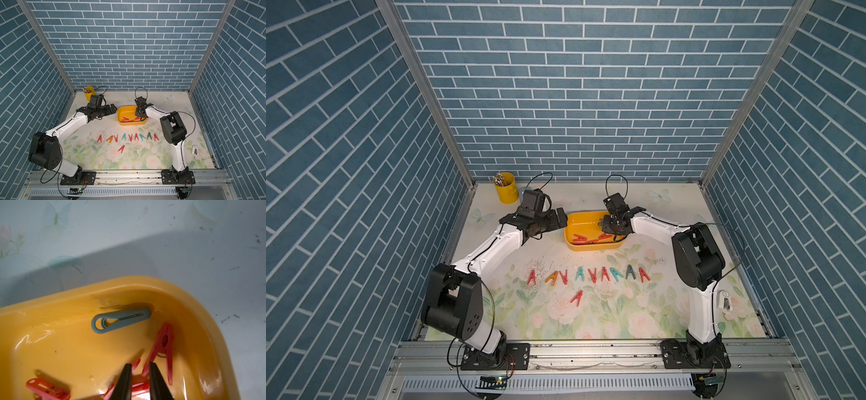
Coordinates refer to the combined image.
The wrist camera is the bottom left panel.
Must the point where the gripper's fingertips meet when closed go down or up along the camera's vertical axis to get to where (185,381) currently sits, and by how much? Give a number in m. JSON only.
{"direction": "down", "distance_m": 0.027}

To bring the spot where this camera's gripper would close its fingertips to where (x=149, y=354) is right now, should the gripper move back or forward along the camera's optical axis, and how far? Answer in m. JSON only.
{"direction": "forward", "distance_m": 0.031}

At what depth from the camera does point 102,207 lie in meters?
0.158

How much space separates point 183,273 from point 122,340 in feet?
0.332

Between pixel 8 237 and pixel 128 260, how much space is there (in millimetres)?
206

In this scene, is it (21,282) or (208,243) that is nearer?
(208,243)

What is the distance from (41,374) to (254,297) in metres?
0.271

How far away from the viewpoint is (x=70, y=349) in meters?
0.148

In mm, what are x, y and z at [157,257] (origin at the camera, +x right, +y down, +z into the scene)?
(30, -47, 135)

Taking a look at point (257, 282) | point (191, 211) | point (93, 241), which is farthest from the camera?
point (93, 241)

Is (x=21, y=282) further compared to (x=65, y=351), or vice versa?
(x=21, y=282)

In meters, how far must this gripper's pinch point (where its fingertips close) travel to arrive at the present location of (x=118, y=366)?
0.049

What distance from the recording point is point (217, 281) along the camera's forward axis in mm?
119

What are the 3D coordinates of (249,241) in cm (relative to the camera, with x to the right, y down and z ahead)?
(12.4, -5.8, 11.5)

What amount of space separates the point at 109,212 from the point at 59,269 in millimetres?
101

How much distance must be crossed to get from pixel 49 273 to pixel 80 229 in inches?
2.88

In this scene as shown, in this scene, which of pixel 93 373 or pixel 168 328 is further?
pixel 93 373

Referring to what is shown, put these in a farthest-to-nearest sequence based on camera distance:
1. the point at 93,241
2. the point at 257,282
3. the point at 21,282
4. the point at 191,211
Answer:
the point at 21,282, the point at 93,241, the point at 191,211, the point at 257,282

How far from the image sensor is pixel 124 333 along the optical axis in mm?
134

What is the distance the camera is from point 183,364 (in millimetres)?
116

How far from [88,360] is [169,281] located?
0.134m

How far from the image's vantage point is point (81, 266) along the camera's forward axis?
15.7 centimetres

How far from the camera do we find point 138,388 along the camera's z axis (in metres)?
0.121

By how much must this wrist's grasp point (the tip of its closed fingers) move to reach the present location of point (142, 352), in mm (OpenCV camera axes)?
(6, 3, 34)

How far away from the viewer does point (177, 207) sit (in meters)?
0.135

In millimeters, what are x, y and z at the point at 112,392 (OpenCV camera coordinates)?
(-12, 50, 64)

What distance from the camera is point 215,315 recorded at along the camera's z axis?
0.117 metres
